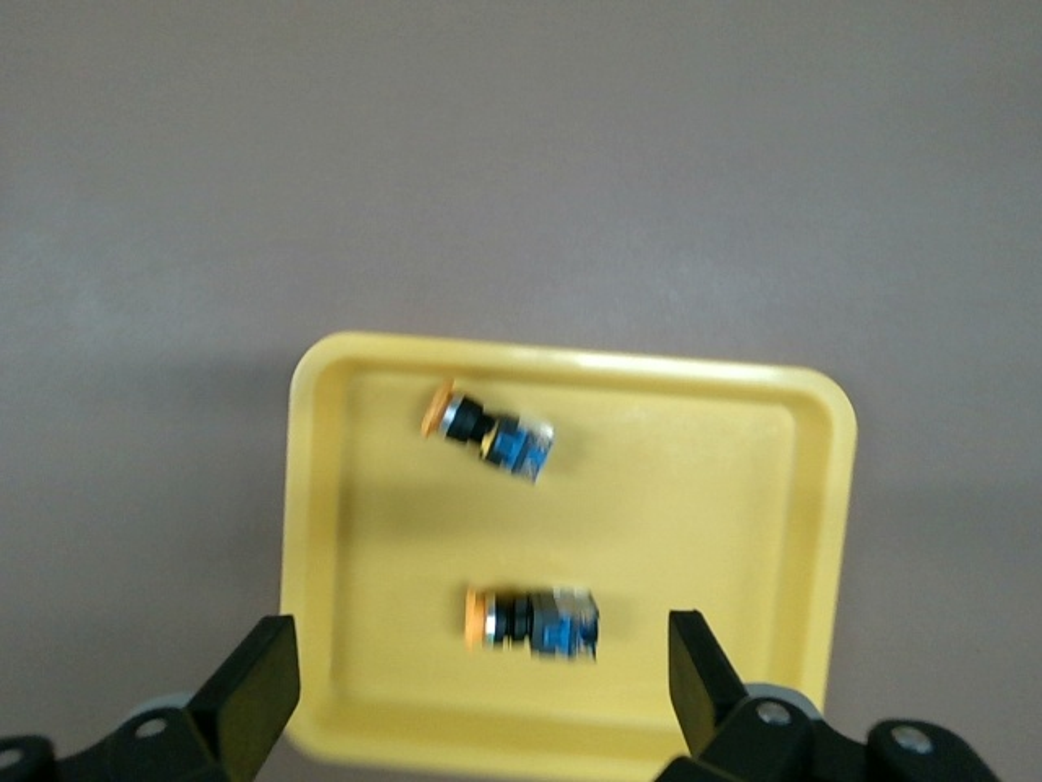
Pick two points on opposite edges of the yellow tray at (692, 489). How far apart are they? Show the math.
True span ≈ 33.4 cm
Edge pixels: (285, 542), (835, 587)
Span in pixels = √((835 - 285)² + (587 - 542)²) = 552 px
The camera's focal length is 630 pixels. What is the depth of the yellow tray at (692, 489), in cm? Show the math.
Depth = focal length × true span / span in pixels = 630 × 33.4 / 552 = 38.1 cm
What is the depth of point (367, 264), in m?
0.392
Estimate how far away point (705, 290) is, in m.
0.386
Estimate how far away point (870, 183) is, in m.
0.378
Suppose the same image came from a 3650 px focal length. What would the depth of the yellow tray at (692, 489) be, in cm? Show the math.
Depth = focal length × true span / span in pixels = 3650 × 33.4 / 552 = 220.9 cm
